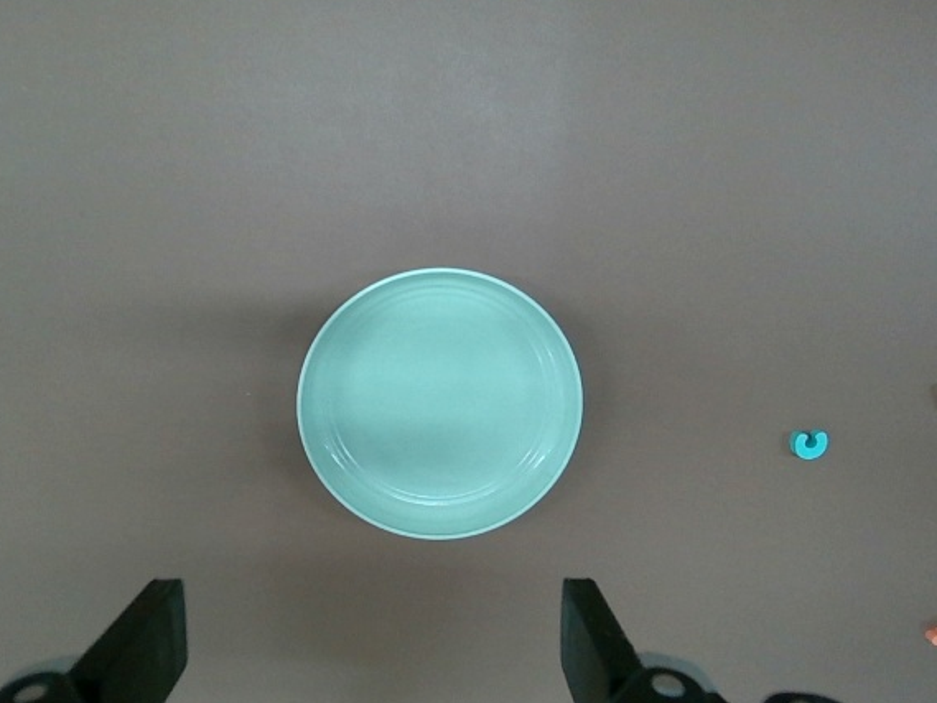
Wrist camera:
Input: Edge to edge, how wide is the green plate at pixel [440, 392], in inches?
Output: about 7.8 in
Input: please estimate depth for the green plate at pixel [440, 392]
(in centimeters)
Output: about 46.3 cm
